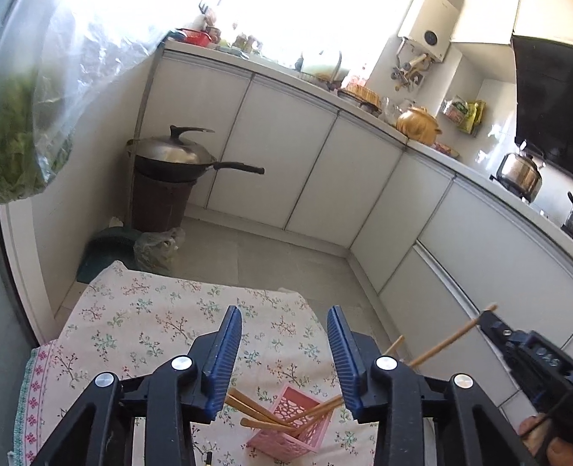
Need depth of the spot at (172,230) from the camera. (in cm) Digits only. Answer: 90
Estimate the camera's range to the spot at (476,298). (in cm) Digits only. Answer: 67
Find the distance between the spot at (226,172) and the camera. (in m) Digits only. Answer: 1.13
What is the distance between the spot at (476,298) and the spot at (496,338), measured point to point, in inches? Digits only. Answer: 27
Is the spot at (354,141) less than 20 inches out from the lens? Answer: no
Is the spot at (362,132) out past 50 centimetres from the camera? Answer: yes
